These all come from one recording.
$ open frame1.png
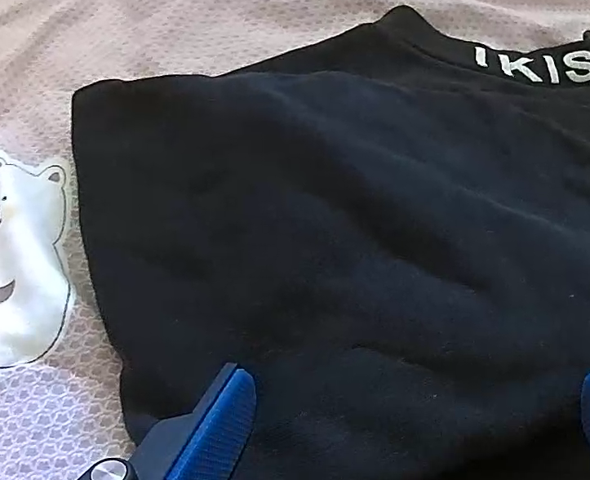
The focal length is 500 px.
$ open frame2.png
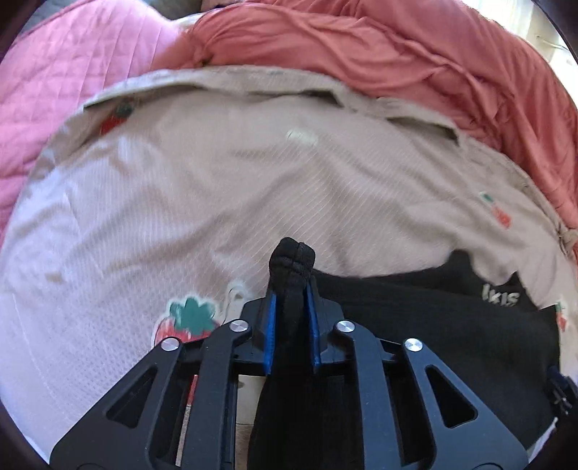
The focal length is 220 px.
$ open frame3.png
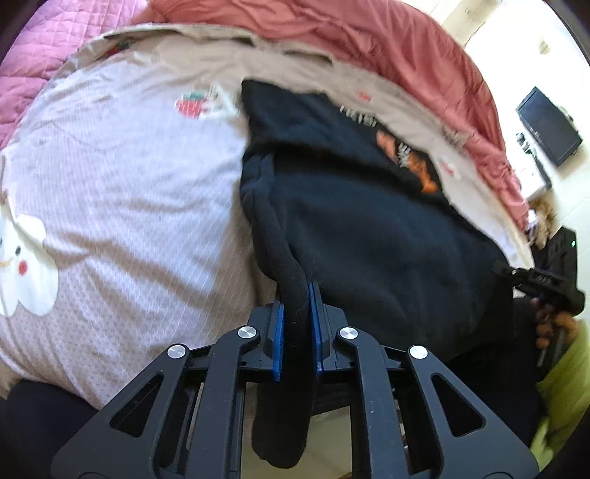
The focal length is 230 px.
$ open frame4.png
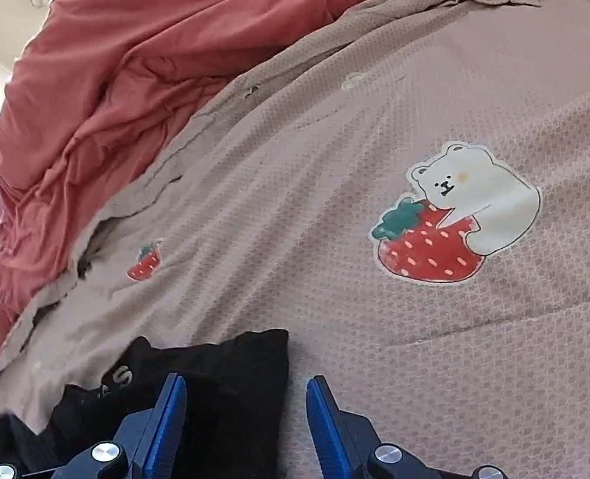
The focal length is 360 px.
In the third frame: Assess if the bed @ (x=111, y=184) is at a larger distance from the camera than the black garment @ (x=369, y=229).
no
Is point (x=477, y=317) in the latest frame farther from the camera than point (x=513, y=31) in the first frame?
no
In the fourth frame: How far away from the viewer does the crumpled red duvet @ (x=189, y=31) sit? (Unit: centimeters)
40.2 centimetres
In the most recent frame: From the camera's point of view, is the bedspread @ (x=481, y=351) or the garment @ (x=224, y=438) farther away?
the garment
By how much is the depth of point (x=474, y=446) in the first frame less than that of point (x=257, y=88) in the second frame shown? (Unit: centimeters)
14.5 centimetres
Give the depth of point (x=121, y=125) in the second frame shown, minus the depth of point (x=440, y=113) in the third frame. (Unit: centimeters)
-42.8 centimetres
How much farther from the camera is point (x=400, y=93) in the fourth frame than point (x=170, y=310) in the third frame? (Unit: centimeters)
14.6 centimetres
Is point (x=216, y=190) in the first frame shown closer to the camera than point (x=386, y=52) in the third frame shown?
yes
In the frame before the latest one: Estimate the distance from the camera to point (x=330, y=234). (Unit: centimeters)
19.2 centimetres
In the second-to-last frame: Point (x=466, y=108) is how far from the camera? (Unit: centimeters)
73.1 centimetres
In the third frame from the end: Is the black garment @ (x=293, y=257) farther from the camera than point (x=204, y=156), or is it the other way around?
point (x=204, y=156)
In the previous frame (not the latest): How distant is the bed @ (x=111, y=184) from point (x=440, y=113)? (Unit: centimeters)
94.8 centimetres
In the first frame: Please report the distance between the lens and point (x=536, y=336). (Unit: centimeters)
11.9 centimetres
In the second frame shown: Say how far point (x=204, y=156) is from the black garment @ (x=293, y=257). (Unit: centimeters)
14.2 centimetres
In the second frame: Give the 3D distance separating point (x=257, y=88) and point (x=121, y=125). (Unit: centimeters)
18.6 centimetres
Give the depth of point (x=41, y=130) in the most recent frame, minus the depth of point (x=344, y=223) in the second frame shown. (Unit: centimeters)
30.0 centimetres
